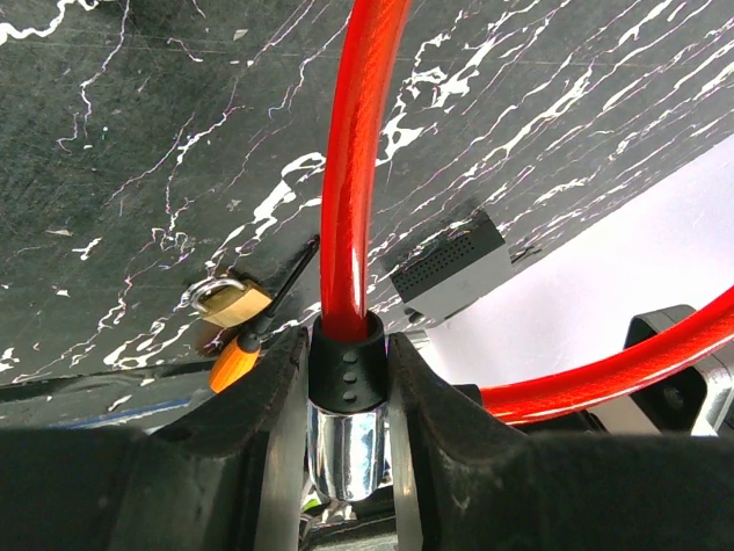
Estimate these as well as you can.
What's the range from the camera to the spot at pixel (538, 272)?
0.725 m.
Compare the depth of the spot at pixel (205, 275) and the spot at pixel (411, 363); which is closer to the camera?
The spot at pixel (411, 363).
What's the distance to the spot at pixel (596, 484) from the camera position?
0.032 m.
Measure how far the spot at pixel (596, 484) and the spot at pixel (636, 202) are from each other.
0.721 m.
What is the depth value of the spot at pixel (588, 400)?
0.156 m.
